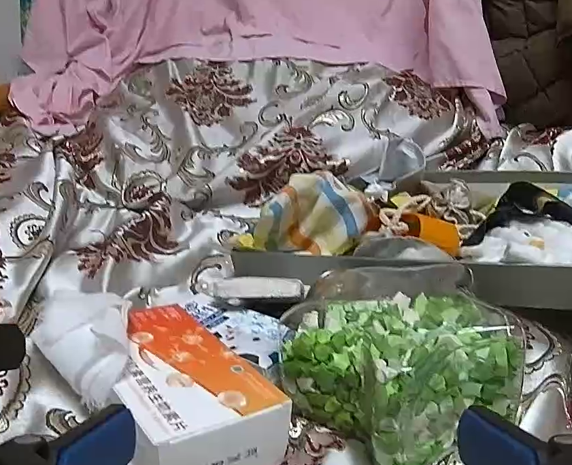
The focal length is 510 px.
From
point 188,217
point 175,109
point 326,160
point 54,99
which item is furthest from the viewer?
point 54,99

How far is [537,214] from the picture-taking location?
1.230 feet

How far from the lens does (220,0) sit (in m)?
1.120

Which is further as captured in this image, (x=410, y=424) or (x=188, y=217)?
(x=188, y=217)

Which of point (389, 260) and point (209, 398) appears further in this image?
point (389, 260)

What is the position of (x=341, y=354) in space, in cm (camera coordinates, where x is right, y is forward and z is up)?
(3.1, 27.4, -6.7)

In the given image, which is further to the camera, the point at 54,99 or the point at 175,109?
the point at 54,99

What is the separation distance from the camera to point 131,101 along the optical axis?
0.857m

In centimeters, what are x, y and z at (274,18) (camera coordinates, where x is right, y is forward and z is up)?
(-2.8, 108.8, 49.4)

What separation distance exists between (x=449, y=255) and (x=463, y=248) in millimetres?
15

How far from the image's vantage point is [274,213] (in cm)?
42.3

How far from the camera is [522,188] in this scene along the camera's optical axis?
1.295ft

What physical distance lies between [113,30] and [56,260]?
2.811ft

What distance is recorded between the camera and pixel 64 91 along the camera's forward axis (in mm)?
939

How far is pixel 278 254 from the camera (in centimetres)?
42.1

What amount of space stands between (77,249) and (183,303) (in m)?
0.199

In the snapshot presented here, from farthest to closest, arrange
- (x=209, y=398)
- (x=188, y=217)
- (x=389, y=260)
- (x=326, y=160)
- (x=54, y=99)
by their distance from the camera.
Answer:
(x=54, y=99), (x=326, y=160), (x=188, y=217), (x=389, y=260), (x=209, y=398)

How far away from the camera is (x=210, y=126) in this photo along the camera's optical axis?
79.3cm

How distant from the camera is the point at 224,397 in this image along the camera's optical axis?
9.34 inches

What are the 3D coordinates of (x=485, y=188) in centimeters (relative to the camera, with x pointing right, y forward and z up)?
(23.0, 55.4, 5.5)

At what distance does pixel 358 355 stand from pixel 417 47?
0.943m

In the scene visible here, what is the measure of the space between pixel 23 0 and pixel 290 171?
109.2cm

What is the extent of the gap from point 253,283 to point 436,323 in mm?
142
